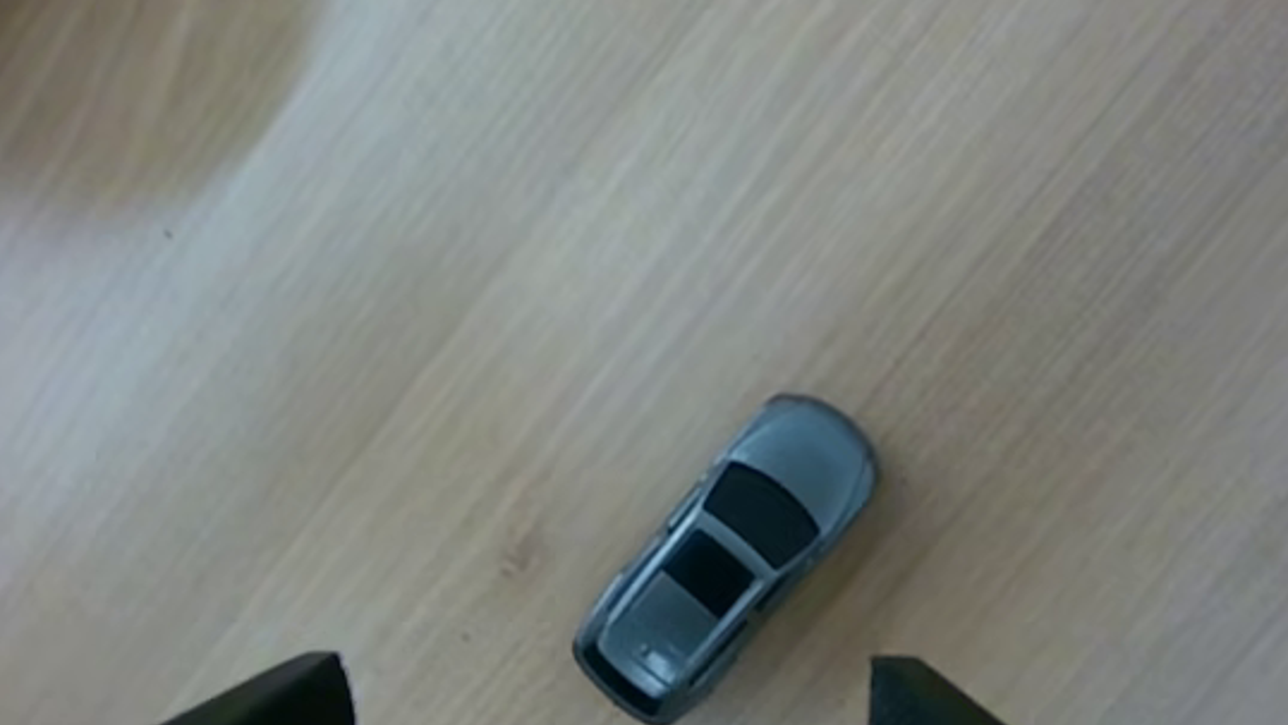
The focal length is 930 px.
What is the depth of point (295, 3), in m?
0.213
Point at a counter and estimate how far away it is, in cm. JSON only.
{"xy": [1140, 216], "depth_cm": 17.5}
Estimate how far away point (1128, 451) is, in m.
0.171
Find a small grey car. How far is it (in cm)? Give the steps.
Location: (726, 556)
Edges: (611, 695), (846, 418)
Apparent size = √((846 - 611)² + (695 - 418)²) = 363 px
True size ≈ 6.5 cm
Distance = focal length · true size / apparent size = 930 · 6.5 / 363 = 16.7 cm
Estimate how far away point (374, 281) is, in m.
0.202
